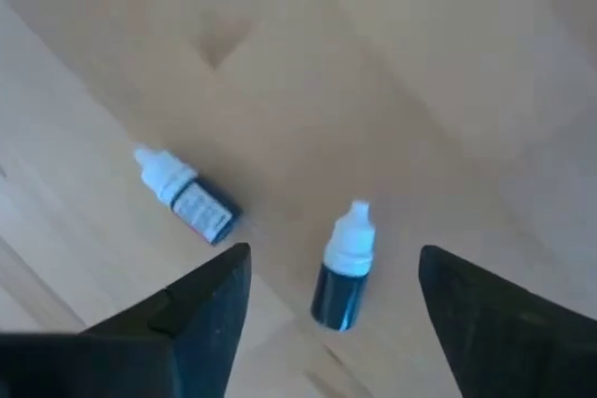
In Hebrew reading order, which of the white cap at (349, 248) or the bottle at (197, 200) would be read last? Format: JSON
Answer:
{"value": "the bottle"}
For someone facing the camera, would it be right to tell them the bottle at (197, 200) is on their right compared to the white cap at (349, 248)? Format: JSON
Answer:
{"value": "yes"}
